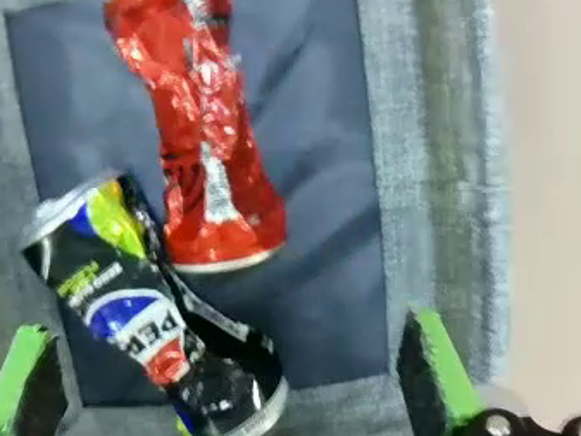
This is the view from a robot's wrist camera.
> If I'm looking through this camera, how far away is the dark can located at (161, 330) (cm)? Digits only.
25.1
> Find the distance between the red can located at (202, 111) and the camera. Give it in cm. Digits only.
24.7
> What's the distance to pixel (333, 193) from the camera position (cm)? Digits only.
29.1
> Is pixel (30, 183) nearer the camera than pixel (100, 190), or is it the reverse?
pixel (100, 190)
